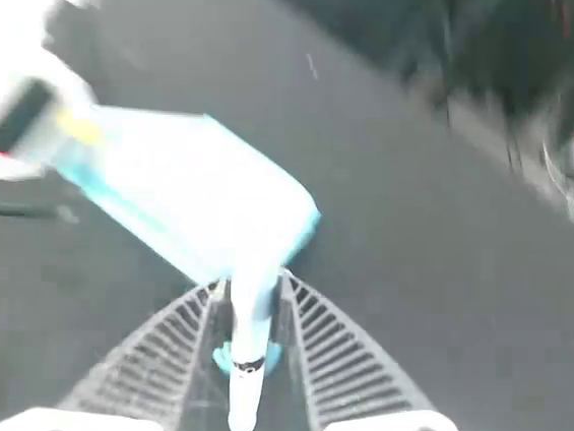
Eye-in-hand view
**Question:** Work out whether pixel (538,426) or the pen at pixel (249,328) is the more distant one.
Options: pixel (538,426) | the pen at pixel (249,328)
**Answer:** pixel (538,426)

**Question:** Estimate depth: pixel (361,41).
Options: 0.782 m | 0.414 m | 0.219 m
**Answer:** 0.782 m

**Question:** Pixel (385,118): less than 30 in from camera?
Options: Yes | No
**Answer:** Yes

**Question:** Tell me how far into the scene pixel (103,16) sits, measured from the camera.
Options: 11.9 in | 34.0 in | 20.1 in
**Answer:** 20.1 in

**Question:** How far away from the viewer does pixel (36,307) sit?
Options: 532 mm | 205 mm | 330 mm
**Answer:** 330 mm

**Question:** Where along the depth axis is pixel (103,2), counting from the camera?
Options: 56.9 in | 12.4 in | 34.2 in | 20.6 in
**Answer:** 20.6 in

